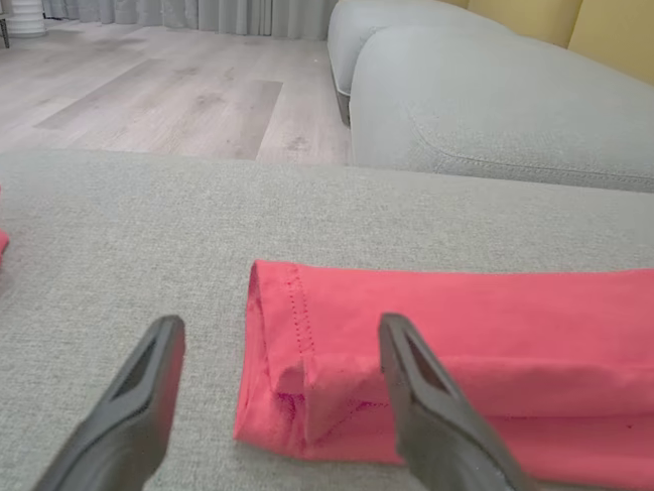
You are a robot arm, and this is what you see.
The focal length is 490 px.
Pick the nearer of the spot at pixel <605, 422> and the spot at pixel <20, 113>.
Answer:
the spot at pixel <605, 422>
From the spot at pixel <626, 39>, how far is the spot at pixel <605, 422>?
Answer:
roughly 1.36 m
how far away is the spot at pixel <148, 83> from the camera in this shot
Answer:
roughly 2.09 m
